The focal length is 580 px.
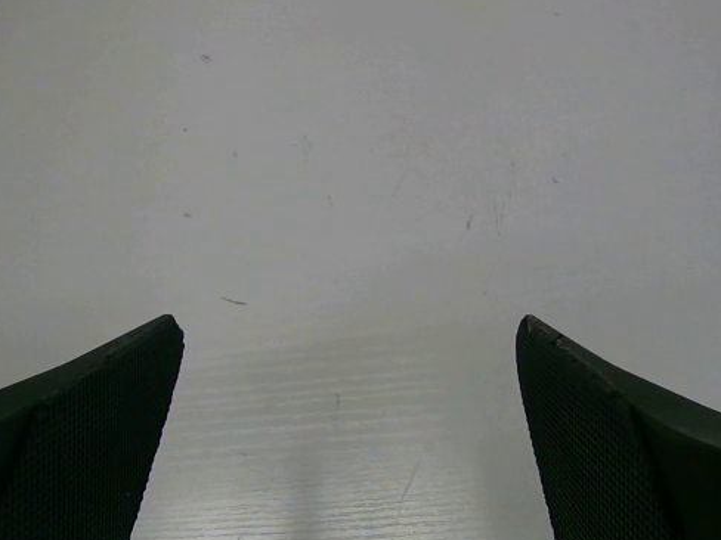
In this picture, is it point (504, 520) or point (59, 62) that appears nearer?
point (504, 520)

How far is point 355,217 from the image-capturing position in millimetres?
277

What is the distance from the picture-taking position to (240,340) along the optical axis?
0.251 m

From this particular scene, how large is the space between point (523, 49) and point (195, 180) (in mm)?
195

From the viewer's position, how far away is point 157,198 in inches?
11.47

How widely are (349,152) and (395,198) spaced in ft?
0.123

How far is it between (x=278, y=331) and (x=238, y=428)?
43 millimetres

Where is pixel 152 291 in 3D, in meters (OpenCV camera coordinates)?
(-0.095, 0.010, 0.266)

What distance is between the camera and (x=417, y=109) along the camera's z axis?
0.307 meters

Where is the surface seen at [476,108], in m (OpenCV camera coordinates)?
(0.061, -0.085, 0.304)

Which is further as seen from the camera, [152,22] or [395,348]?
[152,22]

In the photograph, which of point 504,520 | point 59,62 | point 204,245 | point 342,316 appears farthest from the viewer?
point 59,62

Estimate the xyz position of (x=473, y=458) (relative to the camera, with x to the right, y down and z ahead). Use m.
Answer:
(0.043, 0.071, 0.219)

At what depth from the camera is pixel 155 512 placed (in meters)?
0.220

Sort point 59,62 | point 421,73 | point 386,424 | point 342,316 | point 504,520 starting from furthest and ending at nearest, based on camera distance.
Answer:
point 59,62
point 421,73
point 342,316
point 386,424
point 504,520

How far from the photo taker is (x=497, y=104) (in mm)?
305

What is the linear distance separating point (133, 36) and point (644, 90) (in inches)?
11.78

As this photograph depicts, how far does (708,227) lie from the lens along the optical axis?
0.848 ft

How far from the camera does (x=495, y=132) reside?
0.295m

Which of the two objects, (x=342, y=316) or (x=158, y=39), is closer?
(x=342, y=316)

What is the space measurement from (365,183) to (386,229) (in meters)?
0.029

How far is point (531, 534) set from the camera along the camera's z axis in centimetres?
20.6

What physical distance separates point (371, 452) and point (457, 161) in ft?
0.480
